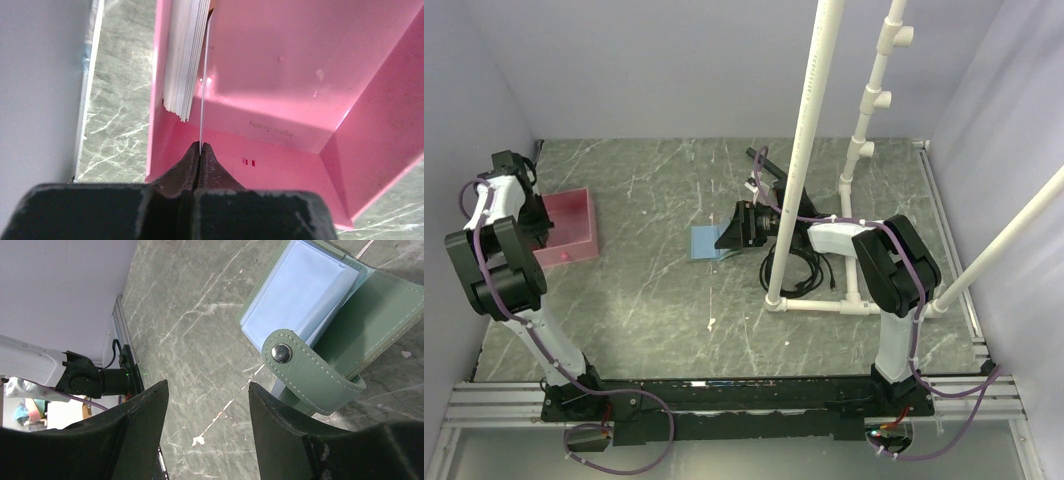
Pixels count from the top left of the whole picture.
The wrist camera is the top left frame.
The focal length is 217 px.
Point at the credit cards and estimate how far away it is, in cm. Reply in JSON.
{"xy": [184, 55], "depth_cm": 12.7}
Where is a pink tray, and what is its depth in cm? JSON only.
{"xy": [280, 65], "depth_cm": 16.5}
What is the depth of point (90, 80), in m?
0.201
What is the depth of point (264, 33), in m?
0.153
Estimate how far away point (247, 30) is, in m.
0.153
